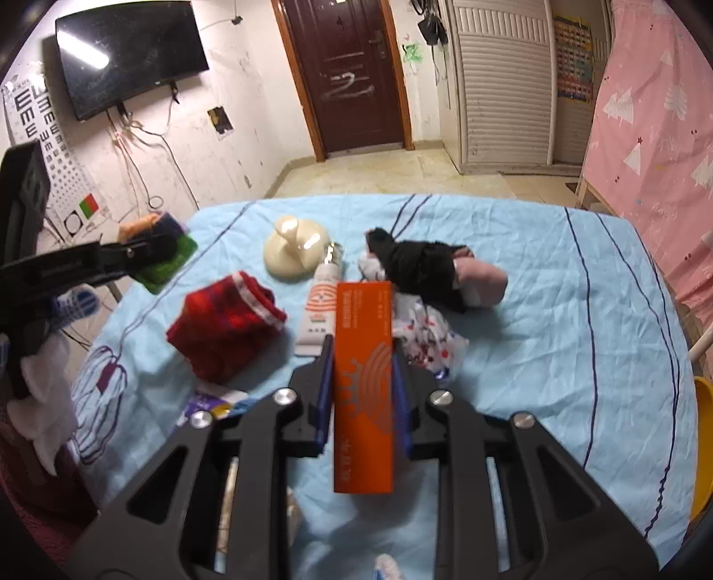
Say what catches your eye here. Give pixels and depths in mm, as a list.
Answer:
- orange carton [363, 370]: 103 mm
- cream plastic lid [293, 250]: 216 mm
- crumpled printed wrapper [427, 343]: 122 mm
- red knitted sock [222, 325]: 146 mm
- wrinkled light blue cloth [556, 312]: 147 mm
- orange-and-white tube [321, 304]: 179 mm

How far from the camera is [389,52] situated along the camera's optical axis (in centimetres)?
165.3

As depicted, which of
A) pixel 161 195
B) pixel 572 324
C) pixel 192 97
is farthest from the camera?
pixel 192 97

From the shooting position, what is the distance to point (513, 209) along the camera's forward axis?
22.2cm

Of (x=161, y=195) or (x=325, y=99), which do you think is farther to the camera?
(x=325, y=99)

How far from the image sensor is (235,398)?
0.143m

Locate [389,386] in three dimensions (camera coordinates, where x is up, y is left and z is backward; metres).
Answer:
(-0.040, -0.011, -0.099)

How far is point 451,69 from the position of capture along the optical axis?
4.226 feet

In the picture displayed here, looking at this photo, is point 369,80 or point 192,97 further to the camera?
point 369,80

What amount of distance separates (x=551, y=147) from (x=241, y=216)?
2.160 m

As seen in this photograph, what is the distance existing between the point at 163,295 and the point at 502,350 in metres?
0.312

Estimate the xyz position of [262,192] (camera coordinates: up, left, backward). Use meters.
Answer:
(0.691, 0.763, -1.957)

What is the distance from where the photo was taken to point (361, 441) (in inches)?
3.60

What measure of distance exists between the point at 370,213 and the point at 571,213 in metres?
0.207

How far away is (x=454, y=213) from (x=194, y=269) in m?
0.270

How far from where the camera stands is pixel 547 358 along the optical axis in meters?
0.130

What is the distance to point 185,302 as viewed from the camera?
14.2cm

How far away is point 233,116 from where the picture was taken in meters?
1.505
